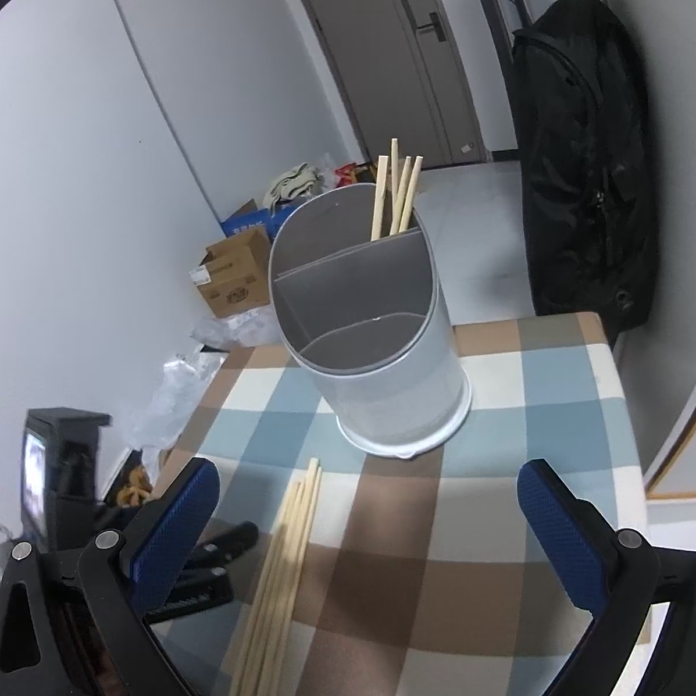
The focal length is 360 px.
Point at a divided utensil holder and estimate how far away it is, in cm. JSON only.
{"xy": [339, 285], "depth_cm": 23.6}
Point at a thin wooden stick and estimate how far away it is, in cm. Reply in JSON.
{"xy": [407, 167], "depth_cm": 19.8}
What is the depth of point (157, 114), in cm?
89.7
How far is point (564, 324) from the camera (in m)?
0.304
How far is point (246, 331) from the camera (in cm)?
107.6
